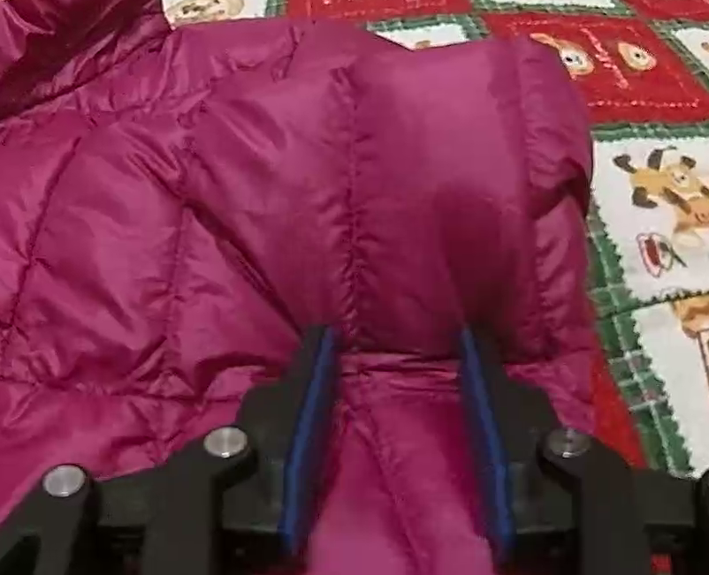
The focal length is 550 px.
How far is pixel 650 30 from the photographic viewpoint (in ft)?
0.81

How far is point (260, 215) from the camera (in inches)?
5.66

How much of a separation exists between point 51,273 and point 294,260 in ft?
0.27

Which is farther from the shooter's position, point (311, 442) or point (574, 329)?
point (574, 329)

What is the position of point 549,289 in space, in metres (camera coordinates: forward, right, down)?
(0.133, 0.050, 0.001)

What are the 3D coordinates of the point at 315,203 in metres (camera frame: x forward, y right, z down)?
(0.141, -0.010, -0.022)

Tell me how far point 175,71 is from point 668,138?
219mm

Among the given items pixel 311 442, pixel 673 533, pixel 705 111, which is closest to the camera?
pixel 673 533

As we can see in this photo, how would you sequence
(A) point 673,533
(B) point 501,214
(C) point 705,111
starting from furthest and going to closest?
(C) point 705,111, (B) point 501,214, (A) point 673,533

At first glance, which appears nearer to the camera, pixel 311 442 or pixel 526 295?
pixel 311 442

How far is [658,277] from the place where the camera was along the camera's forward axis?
0.512 feet

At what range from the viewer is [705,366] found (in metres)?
0.14

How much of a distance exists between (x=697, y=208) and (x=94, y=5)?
297 mm

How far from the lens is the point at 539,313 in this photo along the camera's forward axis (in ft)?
0.44

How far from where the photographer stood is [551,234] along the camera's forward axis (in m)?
0.13

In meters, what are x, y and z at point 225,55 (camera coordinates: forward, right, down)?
(0.222, -0.059, -0.102)

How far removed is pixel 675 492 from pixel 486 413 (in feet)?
0.12

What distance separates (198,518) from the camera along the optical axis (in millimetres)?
70

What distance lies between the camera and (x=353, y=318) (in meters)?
0.14

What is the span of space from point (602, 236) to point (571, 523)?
12.3 cm

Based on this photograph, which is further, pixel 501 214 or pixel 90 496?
pixel 501 214

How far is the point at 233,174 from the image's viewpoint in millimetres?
149

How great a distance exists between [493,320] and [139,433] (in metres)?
0.10
